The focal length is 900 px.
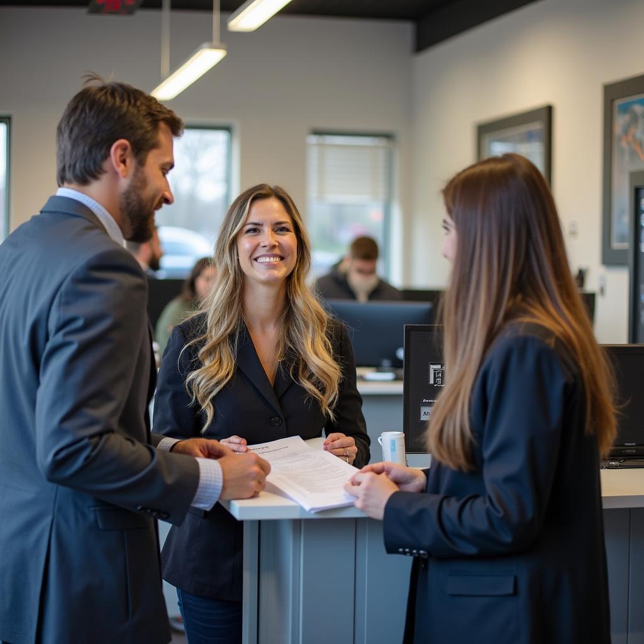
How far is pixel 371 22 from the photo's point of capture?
847cm

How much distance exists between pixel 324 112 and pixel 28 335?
7.30 metres

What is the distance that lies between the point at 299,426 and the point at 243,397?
0.16 metres

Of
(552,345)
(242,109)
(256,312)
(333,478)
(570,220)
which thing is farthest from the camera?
(242,109)

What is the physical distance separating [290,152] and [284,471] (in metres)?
6.70

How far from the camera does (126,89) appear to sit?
1.58 meters

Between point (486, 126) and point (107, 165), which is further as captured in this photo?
point (486, 126)

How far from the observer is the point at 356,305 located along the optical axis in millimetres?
4582

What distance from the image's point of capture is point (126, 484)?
1449mm

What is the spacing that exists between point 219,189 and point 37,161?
1.66 m

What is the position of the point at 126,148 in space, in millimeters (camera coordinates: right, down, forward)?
(-338, -299, 1547)

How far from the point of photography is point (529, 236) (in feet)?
4.77

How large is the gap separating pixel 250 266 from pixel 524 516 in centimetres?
118

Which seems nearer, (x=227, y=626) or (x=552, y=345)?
(x=552, y=345)

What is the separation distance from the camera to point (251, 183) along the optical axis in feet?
27.2

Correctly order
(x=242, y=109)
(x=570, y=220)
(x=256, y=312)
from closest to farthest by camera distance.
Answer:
(x=256, y=312) < (x=570, y=220) < (x=242, y=109)

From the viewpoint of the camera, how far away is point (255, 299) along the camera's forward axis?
239 cm

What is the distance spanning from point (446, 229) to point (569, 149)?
491 cm

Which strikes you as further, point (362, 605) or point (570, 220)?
point (570, 220)

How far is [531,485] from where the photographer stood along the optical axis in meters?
1.38

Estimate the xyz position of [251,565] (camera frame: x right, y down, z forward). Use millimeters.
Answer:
(-156, 536, 1976)

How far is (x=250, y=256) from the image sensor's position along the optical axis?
7.75ft

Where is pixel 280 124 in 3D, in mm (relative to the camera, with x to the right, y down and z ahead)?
(-388, -1833, 8320)
